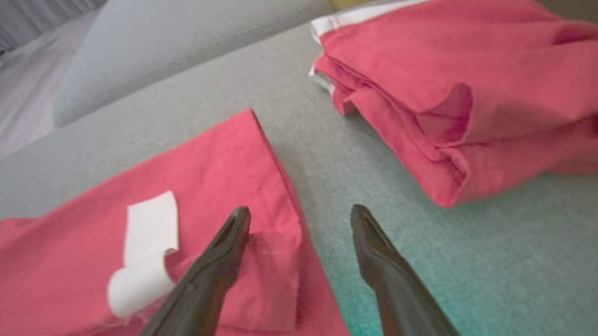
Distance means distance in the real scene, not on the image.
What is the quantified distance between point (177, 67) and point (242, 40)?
0.11m

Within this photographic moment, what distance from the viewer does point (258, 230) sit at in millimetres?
109

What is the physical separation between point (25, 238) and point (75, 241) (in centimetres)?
2.7

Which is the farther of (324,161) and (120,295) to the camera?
(324,161)

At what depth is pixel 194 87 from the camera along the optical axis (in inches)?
9.56

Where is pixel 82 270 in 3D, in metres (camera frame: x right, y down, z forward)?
(-0.099, 0.047, 0.105)

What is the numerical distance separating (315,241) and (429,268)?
5.0cm

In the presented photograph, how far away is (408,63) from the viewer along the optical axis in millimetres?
120

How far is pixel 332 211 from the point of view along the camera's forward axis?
0.13 meters

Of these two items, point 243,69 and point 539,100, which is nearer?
point 539,100

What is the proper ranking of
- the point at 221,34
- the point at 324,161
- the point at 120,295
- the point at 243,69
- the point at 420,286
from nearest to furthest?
the point at 420,286, the point at 120,295, the point at 324,161, the point at 243,69, the point at 221,34

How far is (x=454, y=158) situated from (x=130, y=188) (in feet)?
0.51

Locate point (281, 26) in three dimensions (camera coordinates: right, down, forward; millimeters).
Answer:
(-29, -229, 423)

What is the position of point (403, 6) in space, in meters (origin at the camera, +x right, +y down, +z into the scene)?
(0.070, -0.108, 0.174)

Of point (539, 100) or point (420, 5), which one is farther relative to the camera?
point (420, 5)

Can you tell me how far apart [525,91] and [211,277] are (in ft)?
0.42

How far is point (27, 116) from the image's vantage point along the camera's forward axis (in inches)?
51.43

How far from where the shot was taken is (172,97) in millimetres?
240

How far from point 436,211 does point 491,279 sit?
0.115 ft

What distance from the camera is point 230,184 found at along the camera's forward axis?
0.12m

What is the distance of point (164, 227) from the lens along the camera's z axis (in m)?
0.11

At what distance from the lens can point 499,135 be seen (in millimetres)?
98

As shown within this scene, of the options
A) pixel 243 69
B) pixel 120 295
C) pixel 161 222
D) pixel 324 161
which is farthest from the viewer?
pixel 243 69
